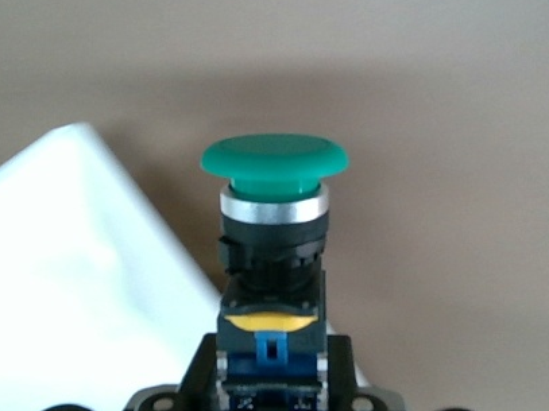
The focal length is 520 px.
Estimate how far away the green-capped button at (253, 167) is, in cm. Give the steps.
Physical size: about 3.8 cm
Edges: (201, 167), (347, 167)
Size in the image = 347 - 201 = 146 px
Distance = focal length * physical size / size in the image = 520 * 3.8 / 146 = 13.5 cm
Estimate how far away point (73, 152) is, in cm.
29.7
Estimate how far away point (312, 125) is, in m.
0.336
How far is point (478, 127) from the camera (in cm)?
32.8
